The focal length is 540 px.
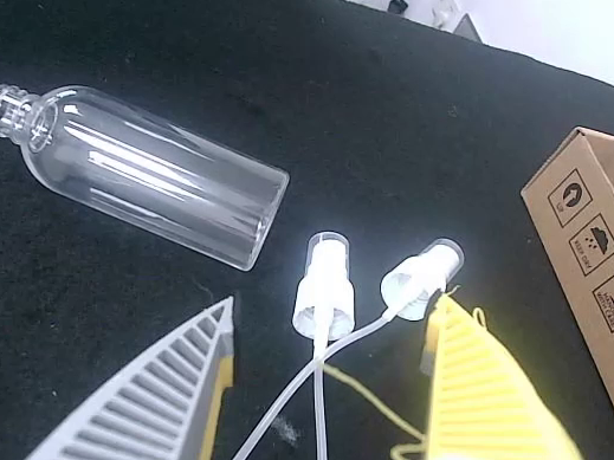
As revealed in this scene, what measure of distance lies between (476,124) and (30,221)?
280 mm

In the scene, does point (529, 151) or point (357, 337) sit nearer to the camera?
point (357, 337)

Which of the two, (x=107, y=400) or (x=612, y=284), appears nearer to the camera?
(x=107, y=400)

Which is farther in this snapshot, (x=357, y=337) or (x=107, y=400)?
(x=357, y=337)

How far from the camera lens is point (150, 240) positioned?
0.730 feet

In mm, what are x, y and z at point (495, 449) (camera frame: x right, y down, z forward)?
(30, 36, 87)

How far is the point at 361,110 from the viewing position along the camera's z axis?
33.4cm

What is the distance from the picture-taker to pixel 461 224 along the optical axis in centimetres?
29.5

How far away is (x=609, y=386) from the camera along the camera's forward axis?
248mm

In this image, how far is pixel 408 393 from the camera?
0.708 ft

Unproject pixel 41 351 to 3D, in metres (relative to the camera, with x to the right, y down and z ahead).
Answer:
(-0.089, 0.041, 0.180)

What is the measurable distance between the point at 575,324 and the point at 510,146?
13.7 cm

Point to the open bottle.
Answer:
(150, 179)

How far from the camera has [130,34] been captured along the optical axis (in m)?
0.308

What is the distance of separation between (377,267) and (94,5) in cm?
22.4

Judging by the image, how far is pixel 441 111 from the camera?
363 mm

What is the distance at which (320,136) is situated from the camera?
0.997ft
